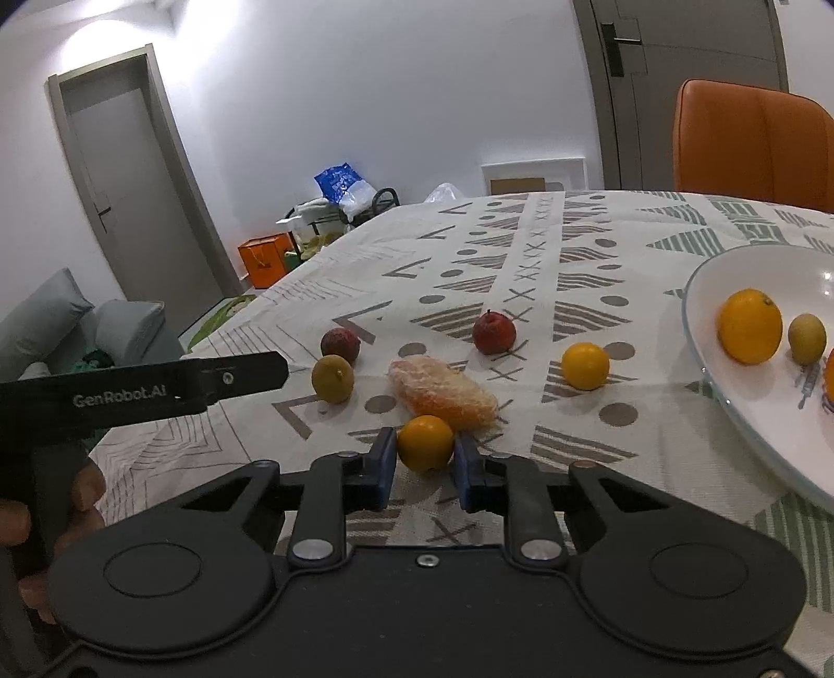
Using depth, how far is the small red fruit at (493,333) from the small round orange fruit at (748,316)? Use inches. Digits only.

5.7

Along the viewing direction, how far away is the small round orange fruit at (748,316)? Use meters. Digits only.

0.144

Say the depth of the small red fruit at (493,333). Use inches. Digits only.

8.8

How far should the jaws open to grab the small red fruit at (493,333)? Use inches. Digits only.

1.0

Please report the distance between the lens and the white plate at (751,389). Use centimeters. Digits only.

14.3

